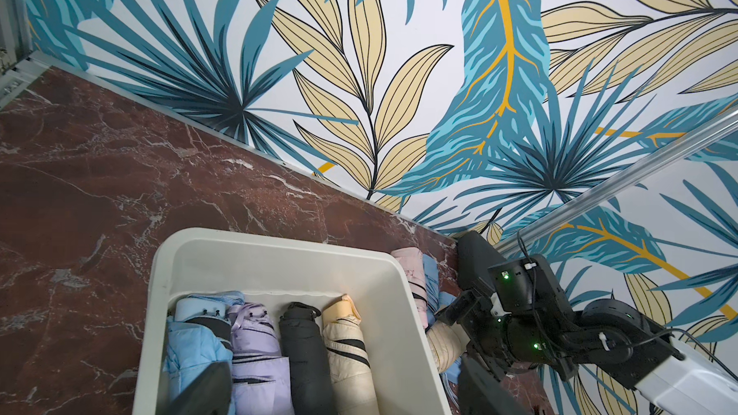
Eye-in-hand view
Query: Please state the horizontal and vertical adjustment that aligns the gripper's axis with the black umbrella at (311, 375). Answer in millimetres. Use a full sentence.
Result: The alignment correction needed for the black umbrella at (311, 375) in the gripper's frame is 37 millimetres to the left and 230 millimetres down.
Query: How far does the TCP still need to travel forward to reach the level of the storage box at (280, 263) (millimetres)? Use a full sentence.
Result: The fingertips would draw even with the storage box at (280, 263) after a forward move of 199 millimetres.
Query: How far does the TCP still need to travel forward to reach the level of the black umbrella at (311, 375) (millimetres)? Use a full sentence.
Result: The fingertips would draw even with the black umbrella at (311, 375) after a forward move of 158 millimetres.
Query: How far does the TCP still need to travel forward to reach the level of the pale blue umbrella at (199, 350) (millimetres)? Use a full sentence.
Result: The fingertips would draw even with the pale blue umbrella at (199, 350) after a forward move of 126 millimetres.
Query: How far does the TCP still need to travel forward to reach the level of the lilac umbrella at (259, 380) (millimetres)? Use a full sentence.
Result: The fingertips would draw even with the lilac umbrella at (259, 380) after a forward move of 130 millimetres.
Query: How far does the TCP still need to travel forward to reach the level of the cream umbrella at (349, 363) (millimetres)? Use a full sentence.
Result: The fingertips would draw even with the cream umbrella at (349, 363) after a forward move of 183 millimetres.
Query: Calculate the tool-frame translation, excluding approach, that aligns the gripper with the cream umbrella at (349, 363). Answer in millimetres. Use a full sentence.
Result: To center the cream umbrella at (349, 363) on the tool axis, the gripper moves 10 millimetres to the right and 243 millimetres down.
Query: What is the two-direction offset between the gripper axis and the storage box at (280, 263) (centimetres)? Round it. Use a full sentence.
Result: To line the gripper up with the storage box at (280, 263) in its own frame, it should move 7 centimetres to the left and 10 centimetres down.
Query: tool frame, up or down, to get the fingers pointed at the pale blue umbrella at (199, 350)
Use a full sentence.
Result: In the gripper's frame, pointing straight at the pale blue umbrella at (199, 350) requires the gripper to move down.
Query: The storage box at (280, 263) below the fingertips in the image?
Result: No.
